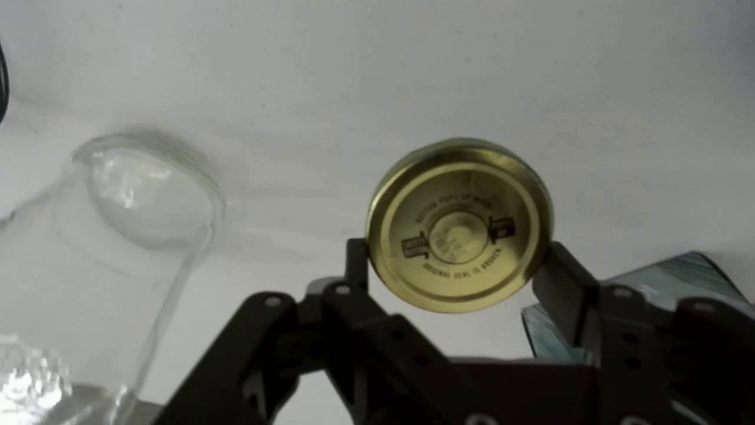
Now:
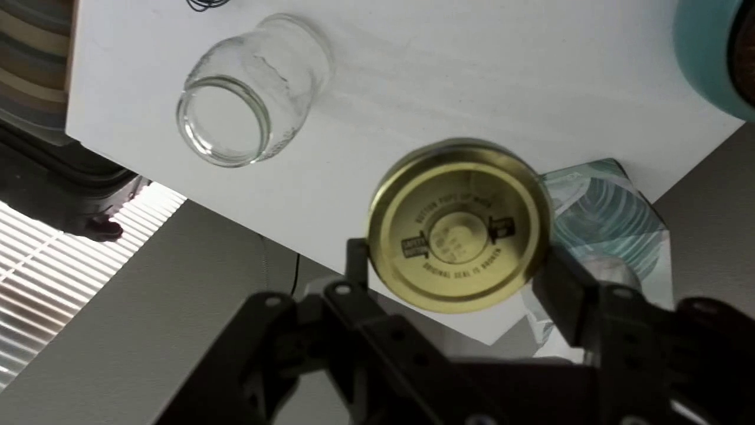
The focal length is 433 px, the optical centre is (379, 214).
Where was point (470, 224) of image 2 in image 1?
moved
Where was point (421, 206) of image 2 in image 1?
moved
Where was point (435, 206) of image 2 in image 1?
moved
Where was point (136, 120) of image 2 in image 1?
out of view
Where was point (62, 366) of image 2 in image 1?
out of view
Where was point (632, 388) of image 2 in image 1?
on the gripper
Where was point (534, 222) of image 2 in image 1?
moved
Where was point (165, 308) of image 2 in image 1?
out of view
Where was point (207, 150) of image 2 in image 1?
out of view
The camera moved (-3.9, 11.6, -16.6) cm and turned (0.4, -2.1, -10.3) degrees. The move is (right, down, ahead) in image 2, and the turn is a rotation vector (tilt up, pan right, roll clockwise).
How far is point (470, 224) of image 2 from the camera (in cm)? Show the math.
Match in image 1: it moved, so can't triangulate
Estimated depth ≈ 14.9 cm
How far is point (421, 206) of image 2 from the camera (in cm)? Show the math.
Match in image 1: it moved, so can't triangulate
Estimated depth ≈ 14.7 cm
